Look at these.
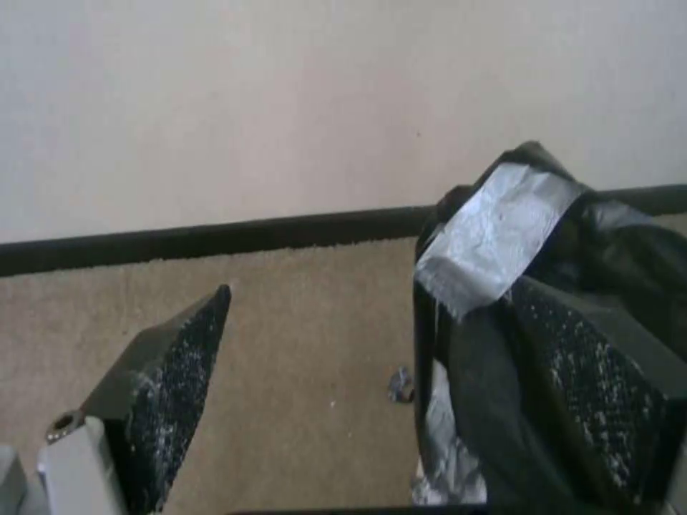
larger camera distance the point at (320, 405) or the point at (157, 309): point at (157, 309)
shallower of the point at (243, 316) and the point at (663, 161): point at (243, 316)
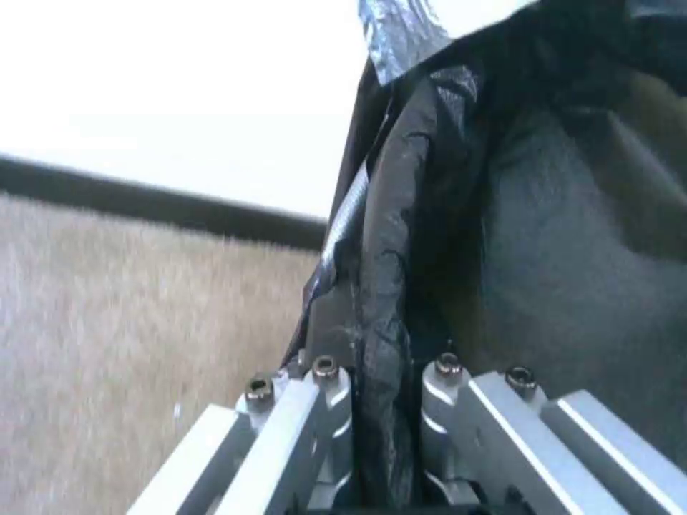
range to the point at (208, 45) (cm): 40.6
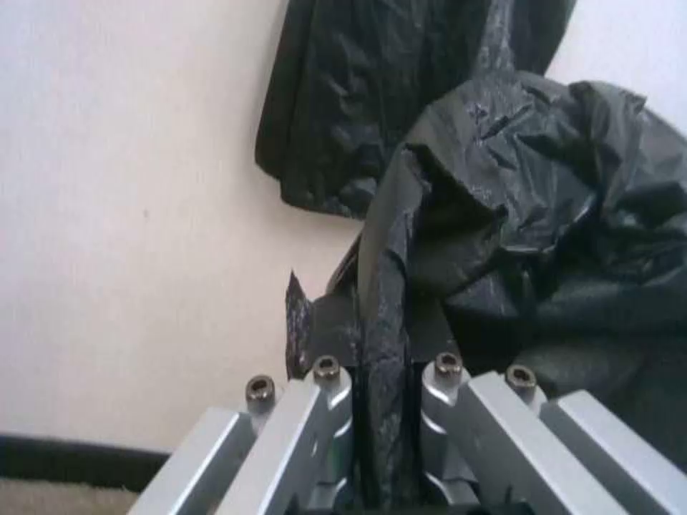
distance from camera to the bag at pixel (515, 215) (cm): 12.9
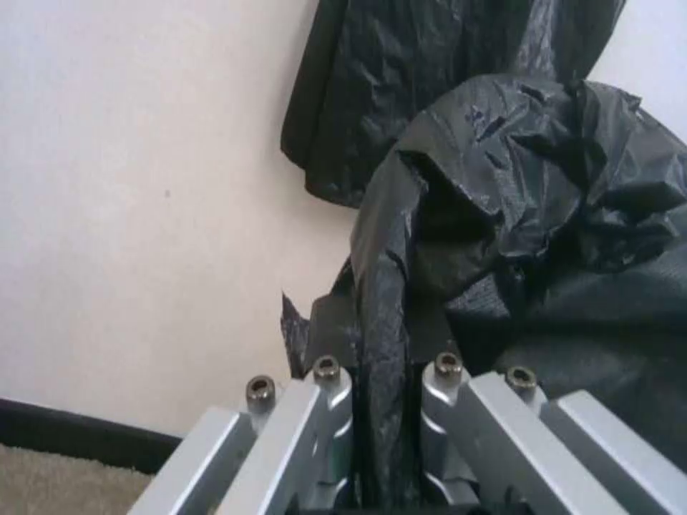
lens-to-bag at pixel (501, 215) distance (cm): 12.7
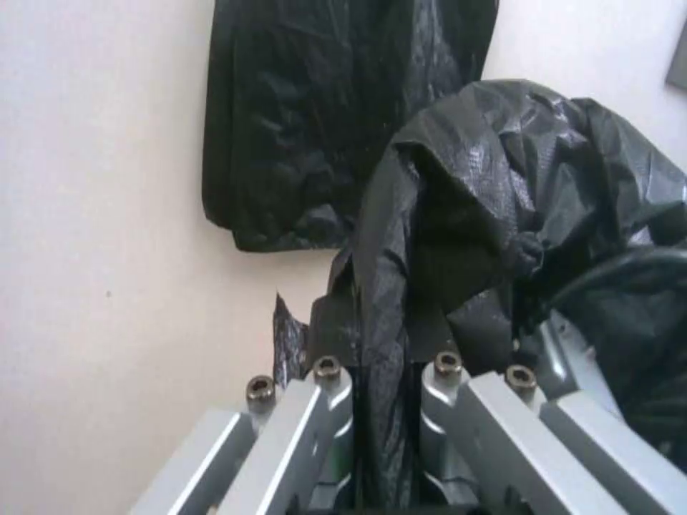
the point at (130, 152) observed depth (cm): 36.5
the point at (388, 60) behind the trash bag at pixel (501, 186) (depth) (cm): 25.9
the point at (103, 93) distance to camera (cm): 34.3
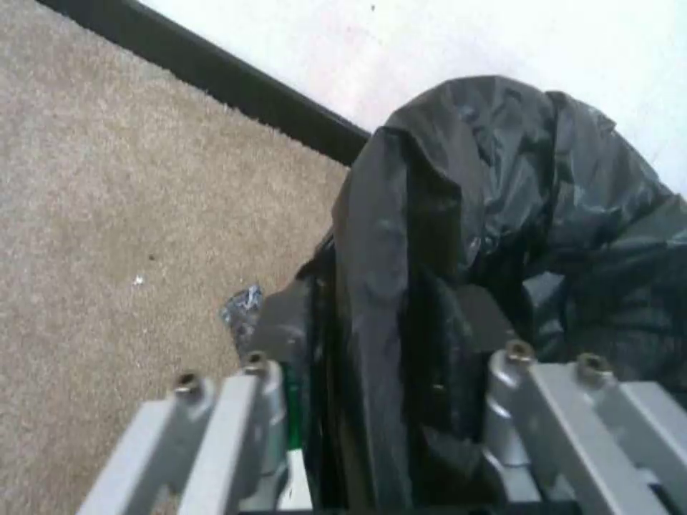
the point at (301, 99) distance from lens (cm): 45.7
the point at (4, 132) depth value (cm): 33.8
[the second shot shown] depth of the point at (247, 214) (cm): 54.2
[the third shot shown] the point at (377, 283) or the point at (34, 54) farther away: point at (34, 54)
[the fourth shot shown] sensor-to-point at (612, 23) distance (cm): 37.9
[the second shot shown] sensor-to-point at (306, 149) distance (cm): 49.9
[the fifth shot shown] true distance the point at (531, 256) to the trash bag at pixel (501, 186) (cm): 2.1
